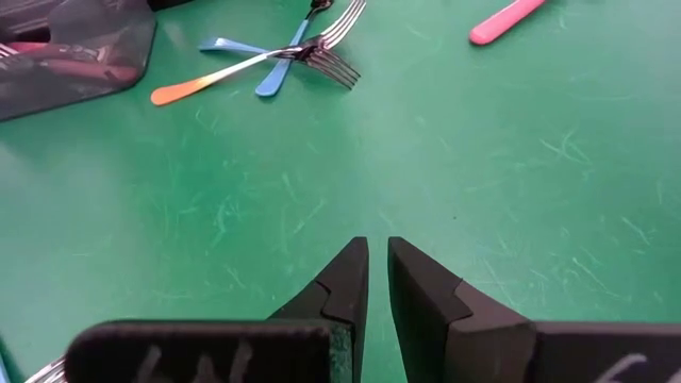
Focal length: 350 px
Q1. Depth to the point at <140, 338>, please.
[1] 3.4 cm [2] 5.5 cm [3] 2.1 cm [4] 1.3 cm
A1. 1

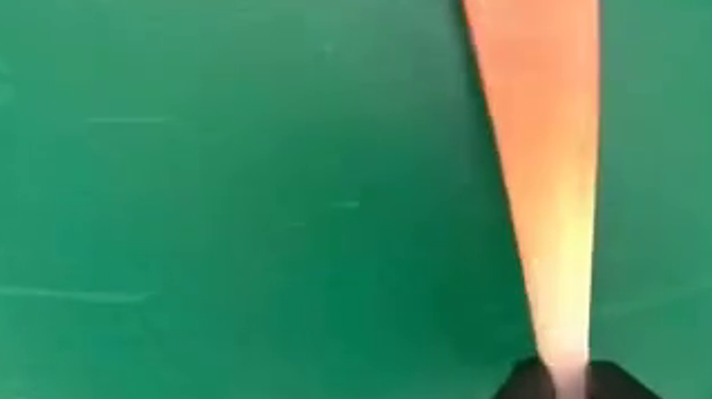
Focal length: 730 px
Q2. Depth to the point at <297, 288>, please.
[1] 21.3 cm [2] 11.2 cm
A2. 2

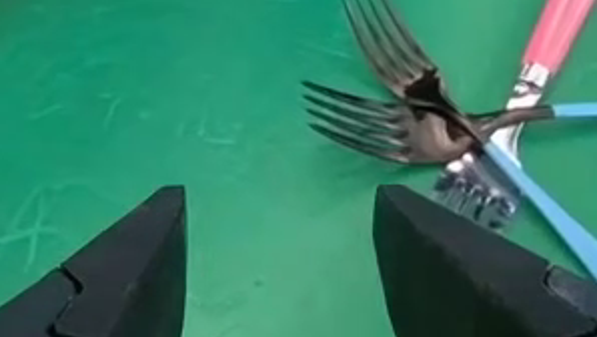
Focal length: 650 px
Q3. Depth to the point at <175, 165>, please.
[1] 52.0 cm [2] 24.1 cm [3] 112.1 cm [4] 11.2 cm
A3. 2

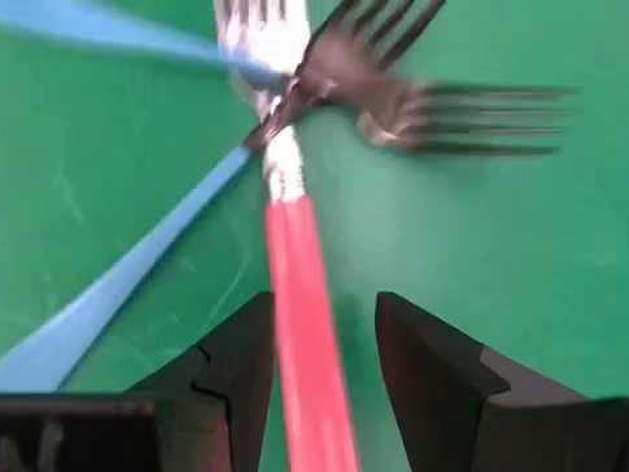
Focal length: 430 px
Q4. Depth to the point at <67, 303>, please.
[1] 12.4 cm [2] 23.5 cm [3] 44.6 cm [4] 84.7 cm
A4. 1

